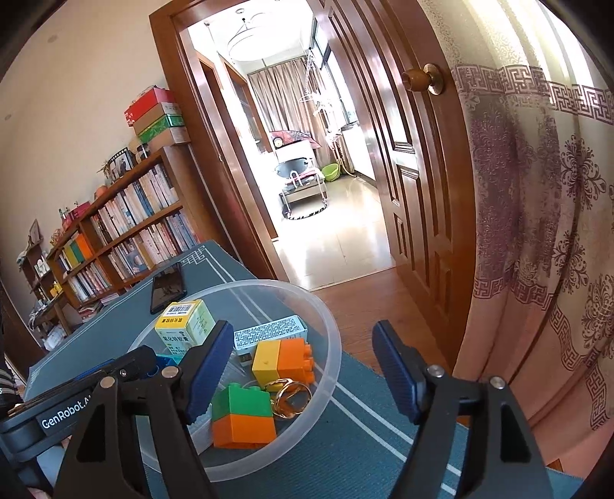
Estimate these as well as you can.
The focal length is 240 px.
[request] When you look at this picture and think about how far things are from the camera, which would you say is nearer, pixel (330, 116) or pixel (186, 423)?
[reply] pixel (186, 423)
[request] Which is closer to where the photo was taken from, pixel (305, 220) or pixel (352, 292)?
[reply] pixel (352, 292)
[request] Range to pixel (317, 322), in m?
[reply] 0.20 meters
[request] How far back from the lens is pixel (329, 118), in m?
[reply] 3.73 meters
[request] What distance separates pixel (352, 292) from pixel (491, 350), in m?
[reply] 0.93 meters
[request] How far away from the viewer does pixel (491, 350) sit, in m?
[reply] 0.45 meters
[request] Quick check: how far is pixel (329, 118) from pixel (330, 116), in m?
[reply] 0.05 meters
